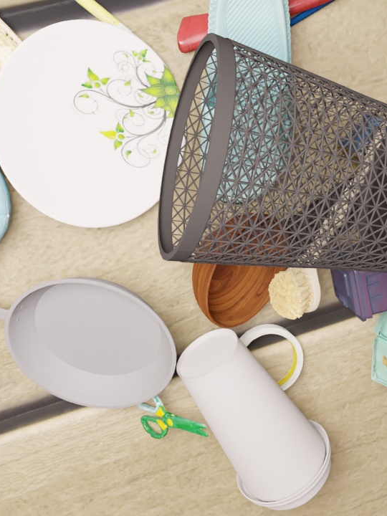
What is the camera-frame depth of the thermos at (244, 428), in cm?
80.8
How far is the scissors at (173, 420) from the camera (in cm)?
81.4
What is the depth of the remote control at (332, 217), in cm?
85.8
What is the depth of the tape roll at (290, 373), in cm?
87.4
